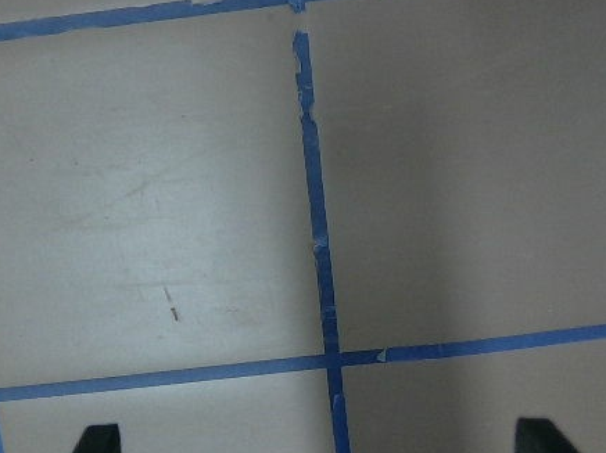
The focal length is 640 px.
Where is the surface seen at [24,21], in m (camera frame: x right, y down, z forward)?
(-0.173, -0.127, 0.385)

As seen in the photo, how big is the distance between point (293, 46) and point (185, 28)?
68mm

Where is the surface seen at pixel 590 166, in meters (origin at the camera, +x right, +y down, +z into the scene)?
(0.182, -0.038, 0.420)

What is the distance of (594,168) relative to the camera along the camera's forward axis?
0.420m

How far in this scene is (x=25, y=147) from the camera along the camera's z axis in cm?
40.1

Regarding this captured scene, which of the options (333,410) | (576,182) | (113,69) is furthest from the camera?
(333,410)

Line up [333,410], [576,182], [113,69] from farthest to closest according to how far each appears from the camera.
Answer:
[333,410], [576,182], [113,69]

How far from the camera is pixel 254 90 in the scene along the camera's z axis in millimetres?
400

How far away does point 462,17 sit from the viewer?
39.6cm

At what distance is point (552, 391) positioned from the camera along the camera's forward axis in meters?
0.452

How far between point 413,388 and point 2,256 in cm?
29.0

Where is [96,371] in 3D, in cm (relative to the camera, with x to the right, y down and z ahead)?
(-14.1, 10.0, 43.6)

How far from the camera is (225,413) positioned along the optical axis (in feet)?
1.463

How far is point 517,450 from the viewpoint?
0.148 meters

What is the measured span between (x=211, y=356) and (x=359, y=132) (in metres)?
0.180

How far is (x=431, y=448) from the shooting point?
1.501 ft

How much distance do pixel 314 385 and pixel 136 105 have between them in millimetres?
221

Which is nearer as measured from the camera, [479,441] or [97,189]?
[97,189]

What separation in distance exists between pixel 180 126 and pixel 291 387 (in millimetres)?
191

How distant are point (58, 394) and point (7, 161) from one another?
0.163 meters

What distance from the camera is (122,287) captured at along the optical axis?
424 mm

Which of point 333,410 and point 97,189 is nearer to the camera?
point 97,189
